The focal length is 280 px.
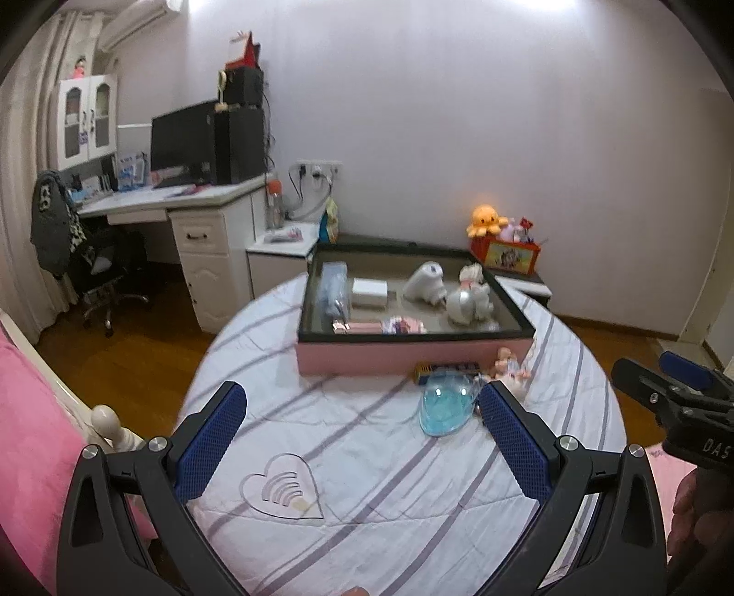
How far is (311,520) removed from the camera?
16.6 cm

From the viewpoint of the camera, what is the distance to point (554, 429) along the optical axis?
23.4 cm

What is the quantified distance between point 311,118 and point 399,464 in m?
1.48

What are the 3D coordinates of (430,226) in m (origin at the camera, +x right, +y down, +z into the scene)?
(0.370, -0.402, 1.436)

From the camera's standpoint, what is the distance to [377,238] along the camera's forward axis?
1486 mm

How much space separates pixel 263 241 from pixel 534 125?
1.51 meters

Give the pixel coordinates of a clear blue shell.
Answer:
(445,406)

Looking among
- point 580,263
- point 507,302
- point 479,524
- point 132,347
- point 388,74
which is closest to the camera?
point 479,524

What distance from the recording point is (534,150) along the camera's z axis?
110.8 centimetres

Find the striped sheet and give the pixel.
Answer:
(367, 459)

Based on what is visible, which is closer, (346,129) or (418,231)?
(346,129)

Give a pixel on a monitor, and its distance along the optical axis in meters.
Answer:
(184, 142), 1.157 meters

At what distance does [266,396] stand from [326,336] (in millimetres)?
88

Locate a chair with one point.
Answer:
(106, 275)

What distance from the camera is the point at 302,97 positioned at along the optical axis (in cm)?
113.8

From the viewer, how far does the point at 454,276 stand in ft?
1.63

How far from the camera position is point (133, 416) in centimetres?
85.1

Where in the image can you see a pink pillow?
(28, 436)

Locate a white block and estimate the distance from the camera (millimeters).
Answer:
[369, 292], 398 millimeters

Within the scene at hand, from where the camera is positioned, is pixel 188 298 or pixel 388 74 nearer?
pixel 388 74

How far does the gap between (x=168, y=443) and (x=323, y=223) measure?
4.336 feet

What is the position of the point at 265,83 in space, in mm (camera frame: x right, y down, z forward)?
(-498, -1149, 1098)

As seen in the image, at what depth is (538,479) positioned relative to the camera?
0.06m
